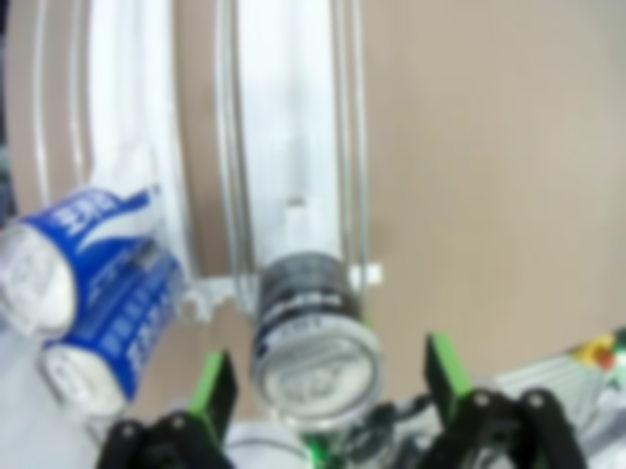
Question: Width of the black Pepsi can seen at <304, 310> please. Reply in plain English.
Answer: From the image, the width of the black Pepsi can seen at <304, 310> is estimated at 50mm.

